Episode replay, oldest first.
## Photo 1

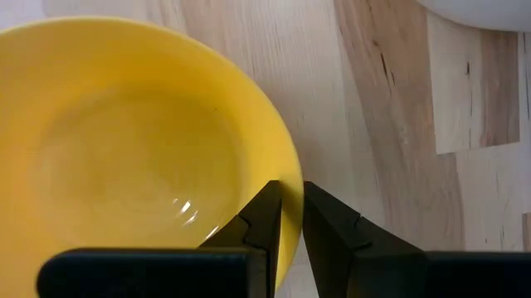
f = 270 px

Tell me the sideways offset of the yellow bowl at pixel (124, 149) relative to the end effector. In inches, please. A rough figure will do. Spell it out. Left by three inches.
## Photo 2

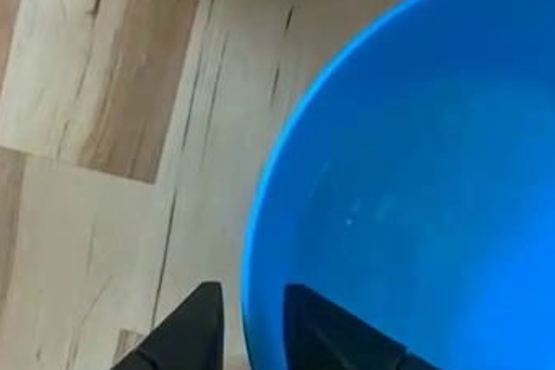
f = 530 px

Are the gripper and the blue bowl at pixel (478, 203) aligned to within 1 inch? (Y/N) N.
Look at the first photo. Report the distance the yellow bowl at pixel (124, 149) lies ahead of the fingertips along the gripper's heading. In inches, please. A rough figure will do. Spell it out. One inch.
